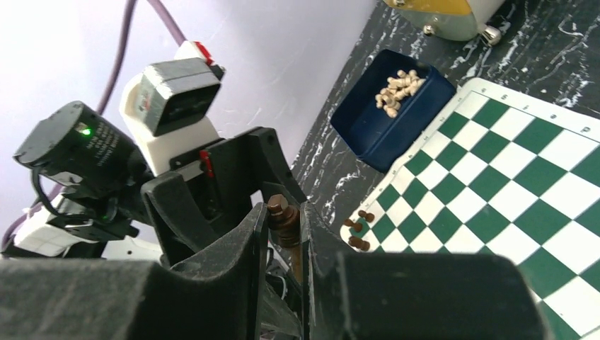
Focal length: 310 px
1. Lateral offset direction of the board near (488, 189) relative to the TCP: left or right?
right
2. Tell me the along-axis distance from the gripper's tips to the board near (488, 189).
~13.7 centimeters
